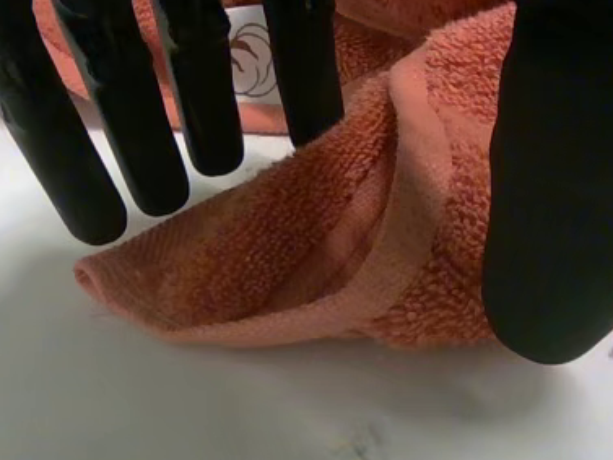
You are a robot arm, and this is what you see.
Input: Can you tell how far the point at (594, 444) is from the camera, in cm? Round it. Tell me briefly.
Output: Roughly 15 cm from the viewpoint.
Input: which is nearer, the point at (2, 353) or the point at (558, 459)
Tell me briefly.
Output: The point at (558, 459), I think.
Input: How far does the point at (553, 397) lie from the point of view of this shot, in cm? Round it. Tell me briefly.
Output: Depth: 17 cm.
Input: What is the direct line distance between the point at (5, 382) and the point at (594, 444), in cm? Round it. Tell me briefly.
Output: 16 cm
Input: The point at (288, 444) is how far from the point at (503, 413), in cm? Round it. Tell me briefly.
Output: roughly 6 cm
